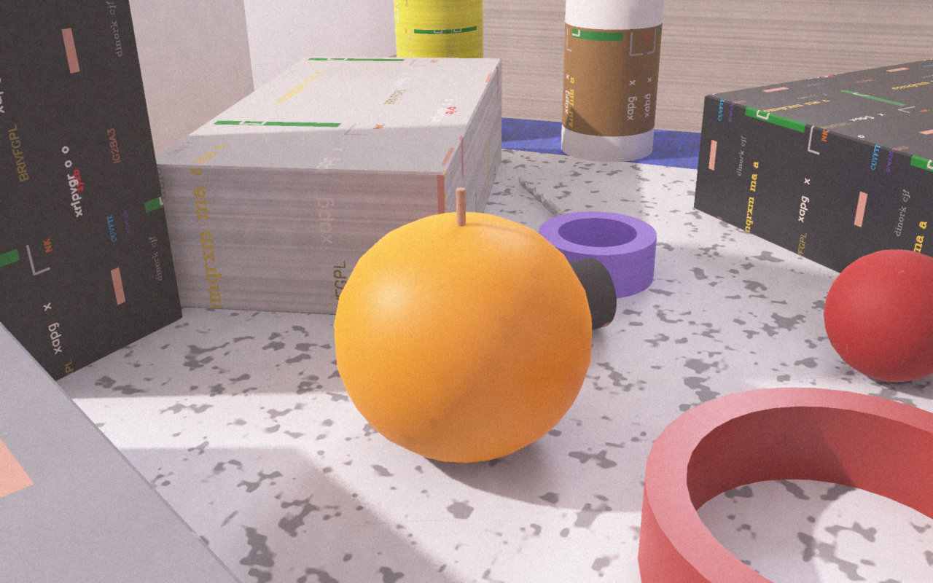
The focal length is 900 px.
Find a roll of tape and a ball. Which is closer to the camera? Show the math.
Roll of tape: at (607, 232), depth ≈ 38.3 cm
Ball: at (884, 315), depth ≈ 27.3 cm
Comparison: 27.3 < 38.3
Closer: ball
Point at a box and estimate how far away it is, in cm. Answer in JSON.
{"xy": [325, 175], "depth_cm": 32.0}
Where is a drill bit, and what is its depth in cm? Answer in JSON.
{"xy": [541, 198], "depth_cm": 45.0}
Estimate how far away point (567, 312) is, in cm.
23.5
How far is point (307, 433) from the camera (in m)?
0.273
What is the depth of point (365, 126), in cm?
37.0
